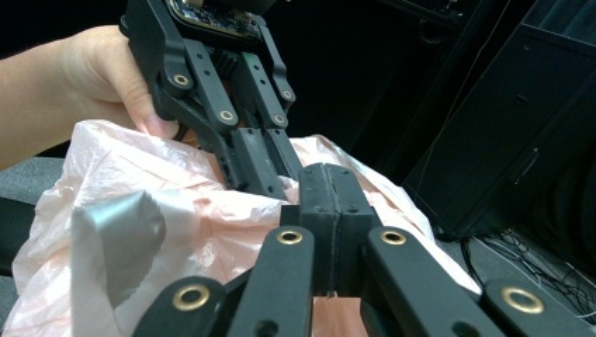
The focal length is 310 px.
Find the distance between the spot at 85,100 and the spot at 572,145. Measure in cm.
205.5 centimeters.
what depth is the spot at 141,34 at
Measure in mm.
138 millimeters.
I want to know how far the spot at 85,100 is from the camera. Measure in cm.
19.3 centimeters.
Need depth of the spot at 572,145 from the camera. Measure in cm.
154.8 centimeters.
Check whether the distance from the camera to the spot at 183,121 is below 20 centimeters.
Yes.
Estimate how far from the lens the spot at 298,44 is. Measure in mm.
1315 millimeters.
